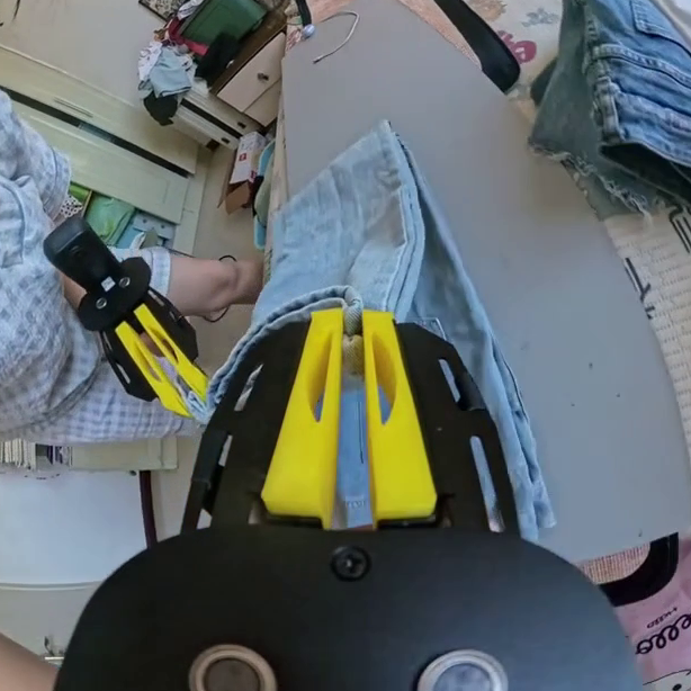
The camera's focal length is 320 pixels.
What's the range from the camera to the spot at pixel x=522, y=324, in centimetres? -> about 17.4 cm
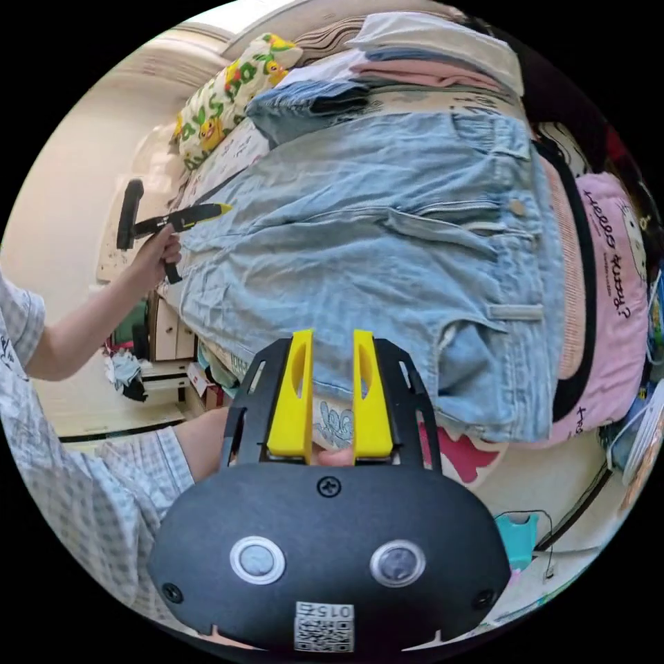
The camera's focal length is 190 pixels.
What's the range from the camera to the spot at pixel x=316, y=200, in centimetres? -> about 23.8 cm
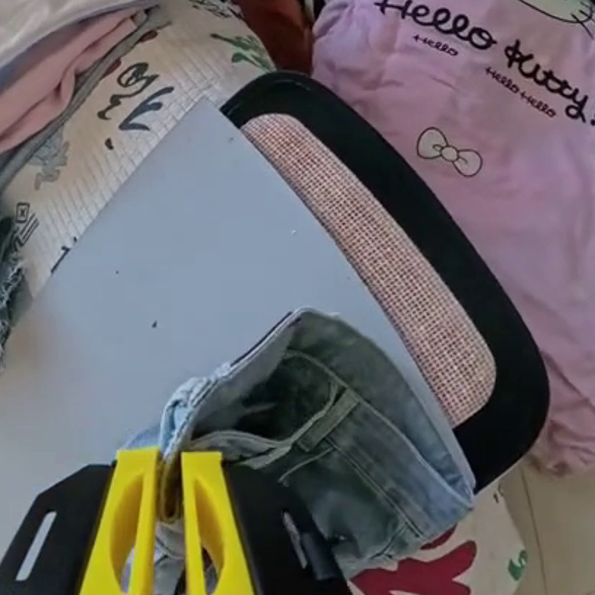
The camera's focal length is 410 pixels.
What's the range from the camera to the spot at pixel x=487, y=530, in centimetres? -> about 32.0 cm
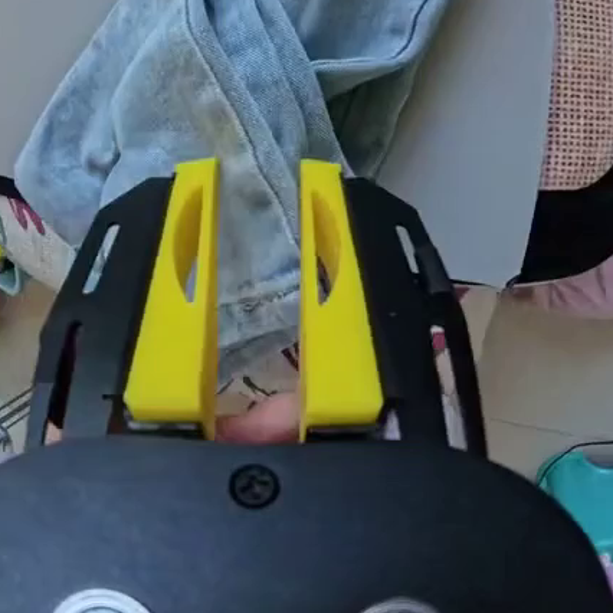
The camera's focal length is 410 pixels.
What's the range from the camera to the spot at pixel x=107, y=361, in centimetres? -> about 6.9 cm
